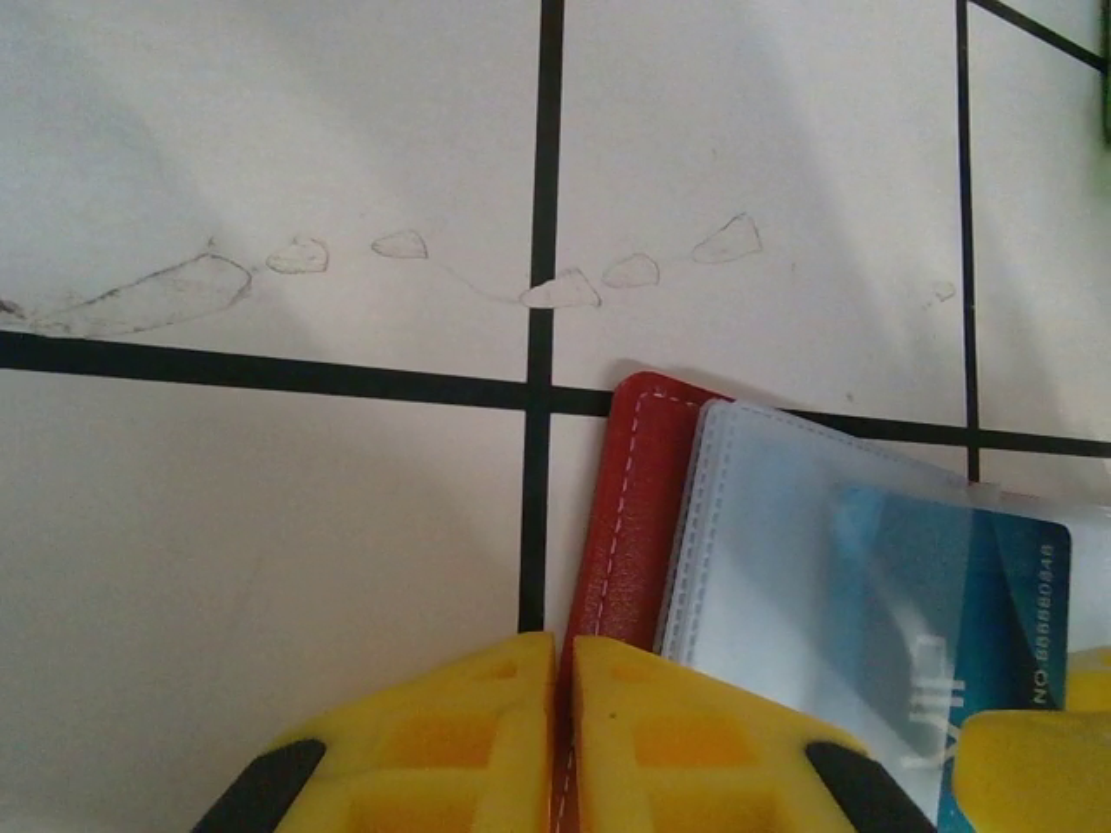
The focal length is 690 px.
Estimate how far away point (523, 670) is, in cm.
7.9
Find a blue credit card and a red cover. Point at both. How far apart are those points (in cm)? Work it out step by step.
Blue credit card: at (946, 616), depth ~ 11.0 cm
Red cover: at (653, 415), depth ~ 10.0 cm
Offset in the image plane ~ 5.9 cm
Depth offset = 11.0 - 10.0 = 1.0 cm
Straight-line distance = sqrt(offset in the image plane**2 + depth offset**2) = sqrt(5.9**2 + 1.0**2) = 6.0 cm
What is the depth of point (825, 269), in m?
0.125
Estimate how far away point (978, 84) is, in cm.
15.1
